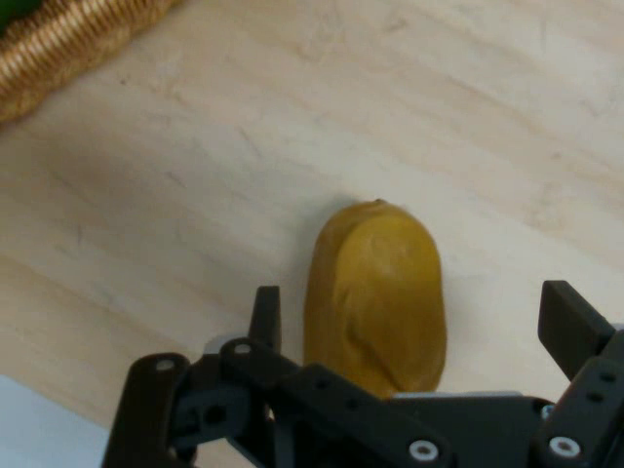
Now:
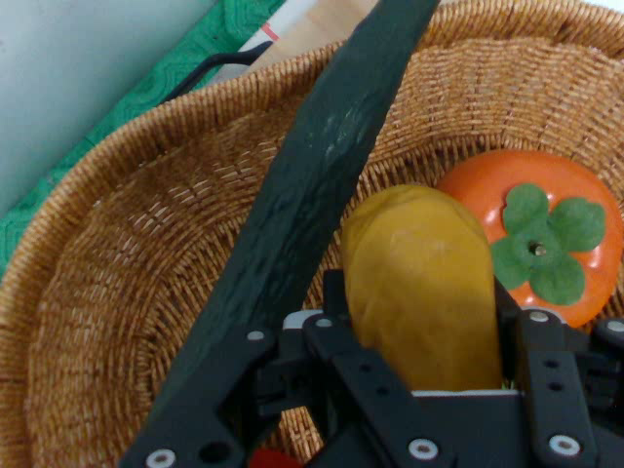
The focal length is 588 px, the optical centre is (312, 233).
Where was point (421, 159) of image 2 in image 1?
out of view
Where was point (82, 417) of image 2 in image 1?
out of view
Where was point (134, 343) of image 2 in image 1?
out of view
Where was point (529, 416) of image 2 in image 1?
on the gripper
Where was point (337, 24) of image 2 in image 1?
out of view
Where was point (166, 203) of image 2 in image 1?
out of view
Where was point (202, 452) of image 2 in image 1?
on the gripper
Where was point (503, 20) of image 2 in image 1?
out of view
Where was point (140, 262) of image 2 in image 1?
out of view
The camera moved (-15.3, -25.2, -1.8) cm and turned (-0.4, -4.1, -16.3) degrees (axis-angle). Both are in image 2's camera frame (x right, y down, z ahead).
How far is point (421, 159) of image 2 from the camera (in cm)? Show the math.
Match in image 1: out of view, so can't triangulate
Estimated depth ≈ 32.0 cm
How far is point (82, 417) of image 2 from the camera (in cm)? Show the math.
Match in image 1: out of view, so can't triangulate
Estimated depth ≈ 28.4 cm
